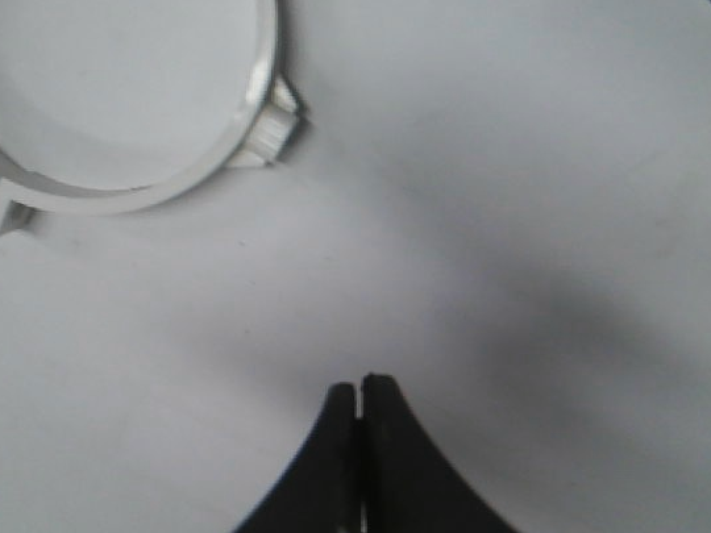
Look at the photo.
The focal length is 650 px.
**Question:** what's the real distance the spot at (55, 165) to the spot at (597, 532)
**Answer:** Close to 24.8 cm.

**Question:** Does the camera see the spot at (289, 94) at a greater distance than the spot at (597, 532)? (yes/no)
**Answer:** No

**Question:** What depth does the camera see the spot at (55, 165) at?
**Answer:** The camera is 22.7 cm from the spot at (55, 165).

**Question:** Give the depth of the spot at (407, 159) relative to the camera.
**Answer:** Approximately 22.7 cm.

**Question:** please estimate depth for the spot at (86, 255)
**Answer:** The depth is 23.4 cm.

